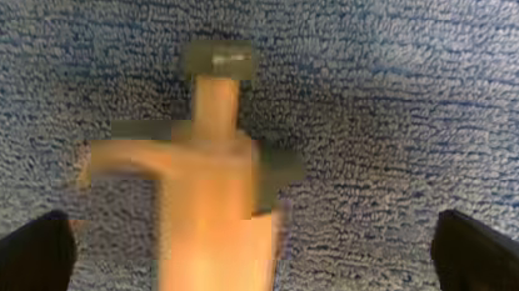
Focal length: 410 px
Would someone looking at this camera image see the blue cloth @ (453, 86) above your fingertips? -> yes
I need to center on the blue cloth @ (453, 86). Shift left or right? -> right
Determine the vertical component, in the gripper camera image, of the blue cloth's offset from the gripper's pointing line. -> up 2.5 cm
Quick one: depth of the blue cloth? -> 11.1 cm
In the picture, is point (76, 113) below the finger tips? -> no
